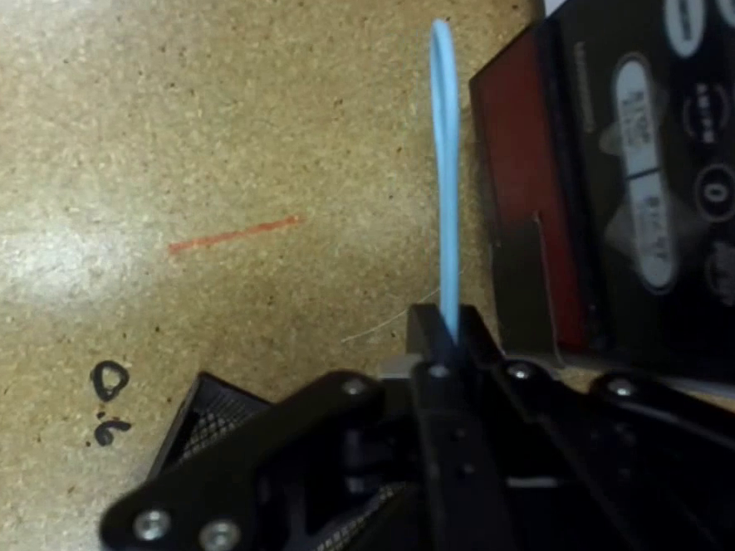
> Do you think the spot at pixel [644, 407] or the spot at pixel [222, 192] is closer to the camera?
The spot at pixel [644, 407]
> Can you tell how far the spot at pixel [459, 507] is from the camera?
8.1 centimeters
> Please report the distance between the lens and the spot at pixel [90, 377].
21.1 centimeters
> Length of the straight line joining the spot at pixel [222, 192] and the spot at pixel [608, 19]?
13.8 centimeters
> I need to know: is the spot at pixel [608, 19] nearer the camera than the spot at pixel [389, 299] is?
Yes
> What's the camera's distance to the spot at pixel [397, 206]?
23.9 centimeters
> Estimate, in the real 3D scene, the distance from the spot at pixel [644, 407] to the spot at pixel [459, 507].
5.3 centimeters
